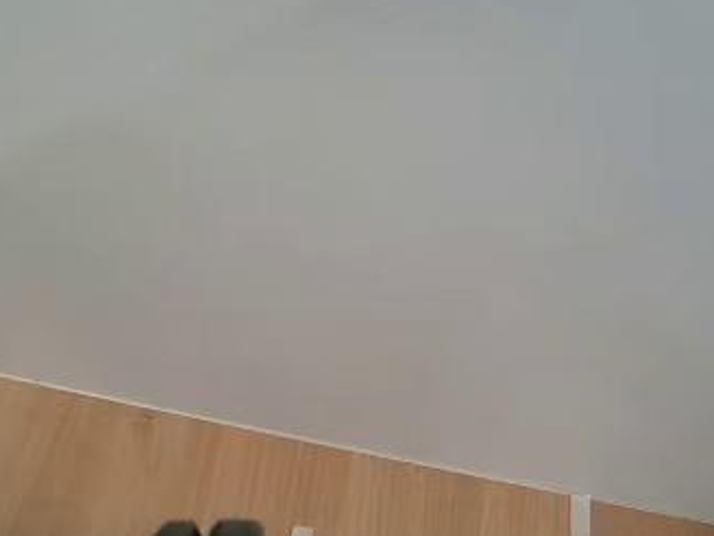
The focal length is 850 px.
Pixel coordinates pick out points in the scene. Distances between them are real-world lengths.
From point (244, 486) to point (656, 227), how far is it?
0.907 feet

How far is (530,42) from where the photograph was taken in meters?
0.317

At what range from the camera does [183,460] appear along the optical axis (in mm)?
503

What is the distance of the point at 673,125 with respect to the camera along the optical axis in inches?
13.09

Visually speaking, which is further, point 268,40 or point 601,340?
point 601,340

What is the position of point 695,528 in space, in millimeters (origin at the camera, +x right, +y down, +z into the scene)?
(207, 160, 517)

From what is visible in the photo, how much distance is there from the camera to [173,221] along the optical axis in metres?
0.408

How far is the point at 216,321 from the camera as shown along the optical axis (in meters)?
0.458

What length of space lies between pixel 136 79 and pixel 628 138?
20.0cm

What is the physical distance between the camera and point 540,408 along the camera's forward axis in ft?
1.536

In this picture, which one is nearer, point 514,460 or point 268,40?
point 268,40

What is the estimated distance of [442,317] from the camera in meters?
0.428

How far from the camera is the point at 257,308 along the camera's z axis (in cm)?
44.3

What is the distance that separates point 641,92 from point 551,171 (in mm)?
47

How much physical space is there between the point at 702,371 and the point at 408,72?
0.720 ft

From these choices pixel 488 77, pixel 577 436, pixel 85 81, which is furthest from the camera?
pixel 577 436

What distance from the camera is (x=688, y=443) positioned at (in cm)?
47.0

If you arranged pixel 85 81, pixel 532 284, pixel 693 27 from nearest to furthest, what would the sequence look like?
pixel 693 27
pixel 85 81
pixel 532 284

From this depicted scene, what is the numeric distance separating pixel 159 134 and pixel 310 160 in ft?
0.220

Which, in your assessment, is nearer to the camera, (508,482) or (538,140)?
(538,140)

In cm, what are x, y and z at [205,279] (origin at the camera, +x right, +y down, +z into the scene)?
(-7.9, 0.7, 43.4)

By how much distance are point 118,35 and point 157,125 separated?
1.71 inches

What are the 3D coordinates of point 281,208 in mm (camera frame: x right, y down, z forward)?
(-35, -27, 392)
